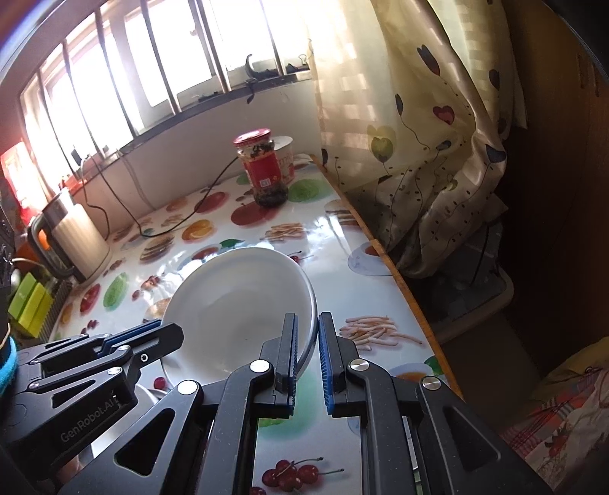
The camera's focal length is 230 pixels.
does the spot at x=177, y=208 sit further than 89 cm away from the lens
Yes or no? No
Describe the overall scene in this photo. A black gripper reaches over a table covered with a food-patterned cloth, with a white bowl between it and the rest of the table. A jar with a red lid stands near the far end, and a kettle is on the left. Bright light comes through a barred window, and a patterned curtain hangs on the right.
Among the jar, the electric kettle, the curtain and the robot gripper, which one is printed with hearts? Curtain
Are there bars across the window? Yes, the window has bars across it.
